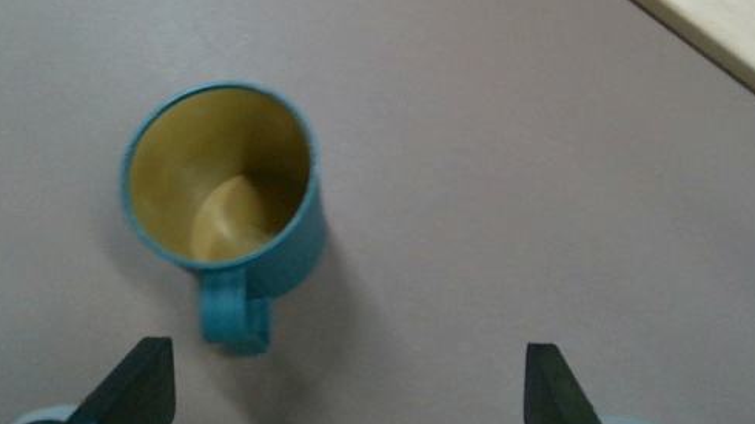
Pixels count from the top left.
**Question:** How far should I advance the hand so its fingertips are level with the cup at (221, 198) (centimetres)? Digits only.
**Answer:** 17.7

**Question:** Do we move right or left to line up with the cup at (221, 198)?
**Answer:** left

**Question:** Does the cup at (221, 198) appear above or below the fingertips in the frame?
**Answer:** above

